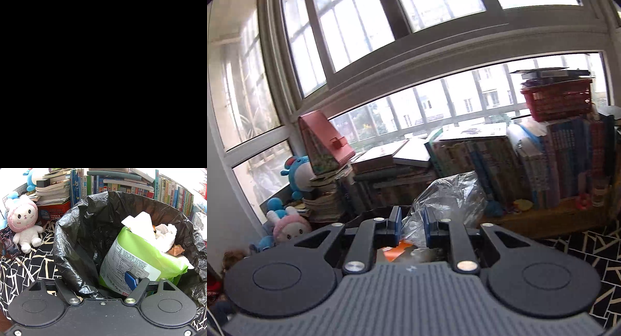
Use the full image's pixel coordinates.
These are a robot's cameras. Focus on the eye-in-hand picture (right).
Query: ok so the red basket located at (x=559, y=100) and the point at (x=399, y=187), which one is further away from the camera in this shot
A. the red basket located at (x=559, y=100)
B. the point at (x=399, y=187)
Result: B
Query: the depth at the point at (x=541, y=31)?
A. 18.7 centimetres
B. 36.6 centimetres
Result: B
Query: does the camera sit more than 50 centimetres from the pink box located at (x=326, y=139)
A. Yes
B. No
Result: A
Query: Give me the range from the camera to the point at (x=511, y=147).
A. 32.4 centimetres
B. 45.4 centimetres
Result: B
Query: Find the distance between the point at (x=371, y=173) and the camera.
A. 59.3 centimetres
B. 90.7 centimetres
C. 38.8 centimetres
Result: A
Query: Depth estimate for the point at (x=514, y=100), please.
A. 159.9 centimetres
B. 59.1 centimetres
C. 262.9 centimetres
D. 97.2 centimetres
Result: B
